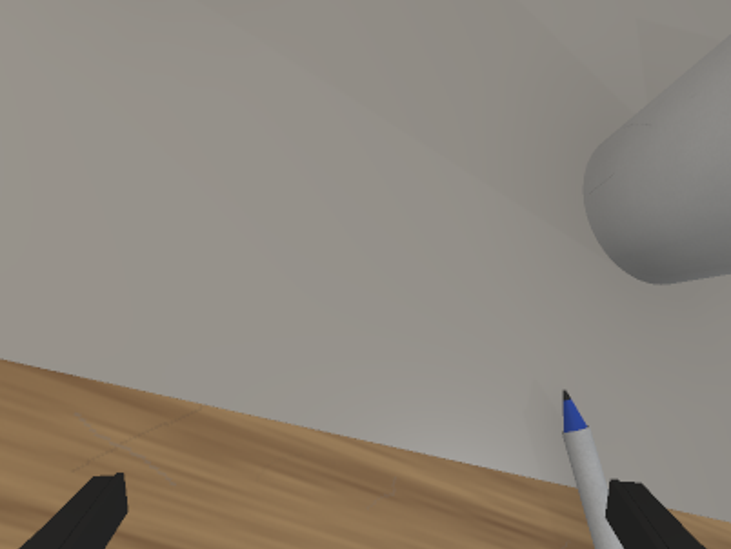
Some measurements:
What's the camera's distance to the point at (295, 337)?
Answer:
about 14.8 centimetres
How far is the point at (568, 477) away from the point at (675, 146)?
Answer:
about 8.6 centimetres
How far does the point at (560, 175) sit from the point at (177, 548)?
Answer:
about 14.2 centimetres
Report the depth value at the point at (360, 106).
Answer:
about 17.1 centimetres
